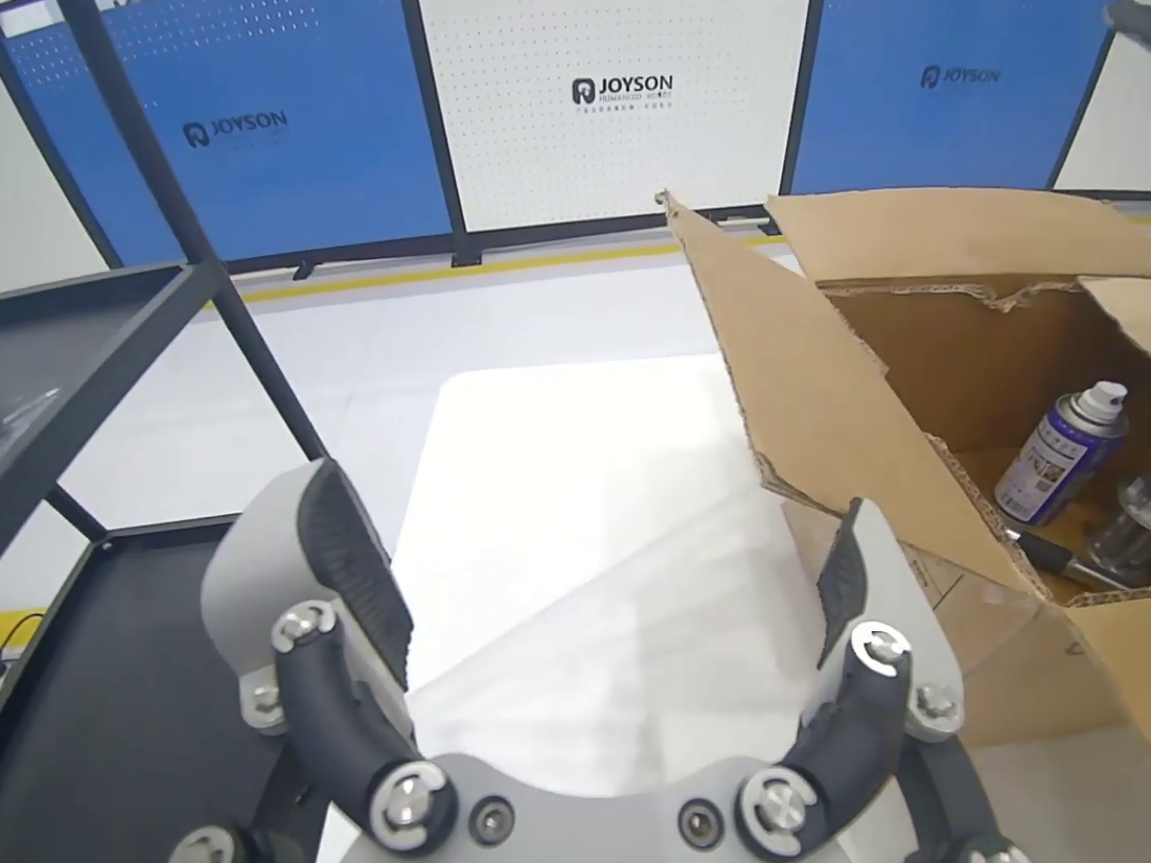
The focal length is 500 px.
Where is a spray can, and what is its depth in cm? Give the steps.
Position in the image: (1080, 432)
Opposite edges: (1037, 427), (1093, 473)
Apparent size = √((1093 − 1037)² + (473 − 427)²) = 72 px
Actual size ≈ 4.6 cm
Distance = focal length × actual size ÷ apparent size = 500 × 4.6 ÷ 72 = 31.9 cm
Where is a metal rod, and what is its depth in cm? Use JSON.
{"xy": [72, 512], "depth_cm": 61.1}
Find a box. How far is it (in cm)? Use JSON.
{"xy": [913, 367], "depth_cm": 36.3}
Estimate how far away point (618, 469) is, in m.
0.429
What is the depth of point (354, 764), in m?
0.063
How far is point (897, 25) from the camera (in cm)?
177.2
